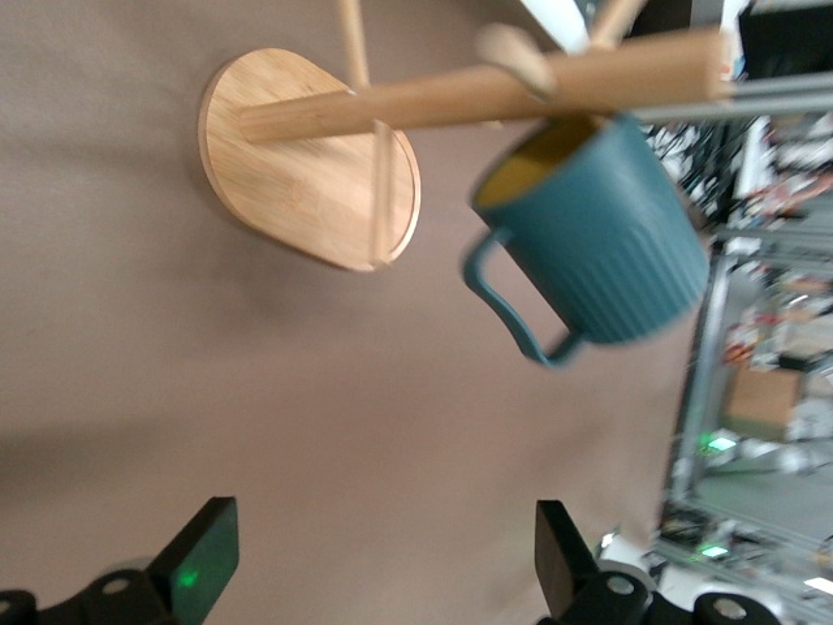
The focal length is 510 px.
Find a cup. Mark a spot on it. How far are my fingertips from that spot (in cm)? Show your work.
Where the fingertips would meet: at (389, 508), depth ≈ 16.4 cm
Cup: at (582, 207), depth ≈ 20.1 cm
Forward = object depth - fingertip depth = 20.1 - 16.4 = 3.7 cm
Right of the fingertips ≈ 7.5 cm
Down from the fingertips ≈ -10.6 cm
Straight-line distance = sqrt(forward^2 + right^2 + down^2) = sqrt(3.7^2 + 7.5^2 + (-10.6)^2) = 13.5 cm
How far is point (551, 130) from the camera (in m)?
0.244
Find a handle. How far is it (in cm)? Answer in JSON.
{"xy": [562, 352], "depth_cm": 25.1}
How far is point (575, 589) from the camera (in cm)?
11.2
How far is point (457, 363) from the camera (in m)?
0.605
